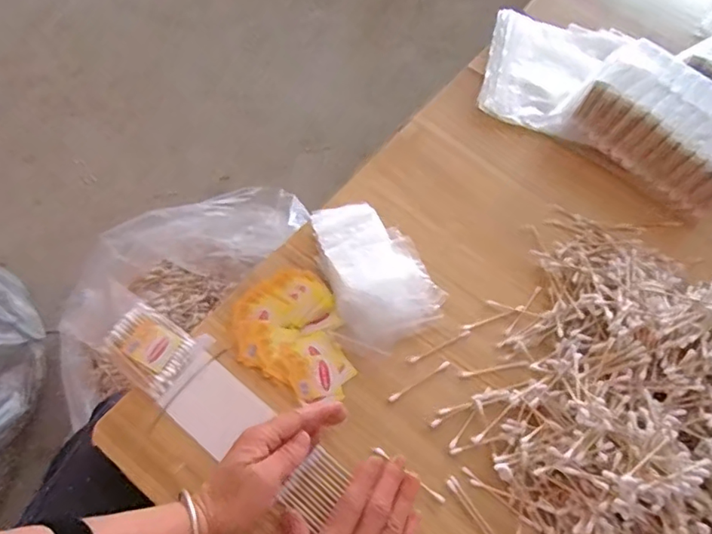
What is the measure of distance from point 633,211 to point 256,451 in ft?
1.648

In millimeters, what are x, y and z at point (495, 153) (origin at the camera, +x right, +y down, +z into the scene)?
(164, -134, 660)

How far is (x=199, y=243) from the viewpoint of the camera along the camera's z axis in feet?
2.977

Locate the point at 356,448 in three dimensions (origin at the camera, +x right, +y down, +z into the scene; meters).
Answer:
(0.000, 0.157, 0.476)

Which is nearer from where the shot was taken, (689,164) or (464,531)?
(464,531)

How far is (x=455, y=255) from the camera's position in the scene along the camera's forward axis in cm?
62.4

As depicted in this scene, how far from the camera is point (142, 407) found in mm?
464

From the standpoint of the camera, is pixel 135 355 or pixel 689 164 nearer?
pixel 135 355

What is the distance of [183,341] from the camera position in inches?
19.35

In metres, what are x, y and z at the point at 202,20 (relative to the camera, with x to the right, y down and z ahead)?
(-0.426, -0.683, 1.499)

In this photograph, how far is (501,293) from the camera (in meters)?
0.610

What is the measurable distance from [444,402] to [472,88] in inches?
15.20

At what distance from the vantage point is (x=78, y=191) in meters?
1.259

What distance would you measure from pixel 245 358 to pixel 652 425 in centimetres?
34.2

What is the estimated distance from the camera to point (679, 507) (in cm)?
43.7

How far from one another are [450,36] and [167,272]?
3.307ft

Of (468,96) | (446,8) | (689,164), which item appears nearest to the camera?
(689,164)

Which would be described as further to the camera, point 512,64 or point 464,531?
point 512,64

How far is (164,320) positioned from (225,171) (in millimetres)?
734

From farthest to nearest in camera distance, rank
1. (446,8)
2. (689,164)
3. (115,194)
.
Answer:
1. (446,8)
2. (115,194)
3. (689,164)

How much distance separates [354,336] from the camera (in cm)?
51.4

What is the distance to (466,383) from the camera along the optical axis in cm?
51.1
